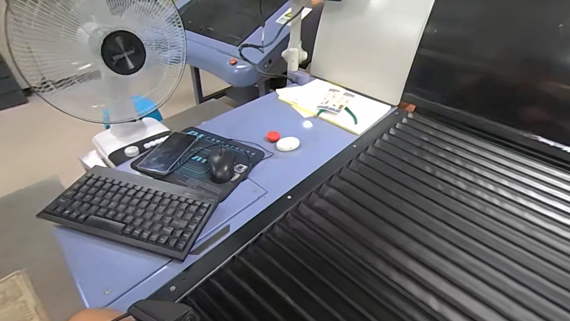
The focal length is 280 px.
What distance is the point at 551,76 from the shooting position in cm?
128.7

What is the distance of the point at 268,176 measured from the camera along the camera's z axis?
659mm

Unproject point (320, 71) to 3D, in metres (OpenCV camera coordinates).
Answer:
(0.136, -0.339, 1.076)

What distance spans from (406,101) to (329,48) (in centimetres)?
33.3

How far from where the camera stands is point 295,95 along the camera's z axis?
0.98 m

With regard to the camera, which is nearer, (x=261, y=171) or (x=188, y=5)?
(x=261, y=171)

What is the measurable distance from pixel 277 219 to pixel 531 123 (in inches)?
60.22

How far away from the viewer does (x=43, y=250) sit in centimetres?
84.1

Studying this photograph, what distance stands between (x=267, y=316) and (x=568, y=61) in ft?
5.32

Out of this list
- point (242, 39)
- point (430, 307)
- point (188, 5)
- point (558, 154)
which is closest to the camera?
point (430, 307)

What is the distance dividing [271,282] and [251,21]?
171.9cm

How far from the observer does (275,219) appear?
566 mm

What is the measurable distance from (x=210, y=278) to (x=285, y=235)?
6.13 inches

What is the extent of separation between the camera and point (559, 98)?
129.6 cm

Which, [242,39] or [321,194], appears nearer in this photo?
[321,194]

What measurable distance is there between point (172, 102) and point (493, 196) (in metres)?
2.32

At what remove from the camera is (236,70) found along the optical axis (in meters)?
1.71

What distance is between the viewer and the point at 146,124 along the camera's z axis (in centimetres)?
115.5

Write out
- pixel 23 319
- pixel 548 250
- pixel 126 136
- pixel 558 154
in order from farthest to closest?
pixel 126 136
pixel 558 154
pixel 23 319
pixel 548 250

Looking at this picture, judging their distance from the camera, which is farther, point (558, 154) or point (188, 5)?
point (188, 5)

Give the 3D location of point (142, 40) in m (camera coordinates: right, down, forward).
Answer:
(-0.457, -0.384, 0.906)

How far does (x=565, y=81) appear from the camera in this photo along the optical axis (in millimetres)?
1258

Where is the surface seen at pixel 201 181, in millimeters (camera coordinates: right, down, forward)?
(-187, 46, 633)
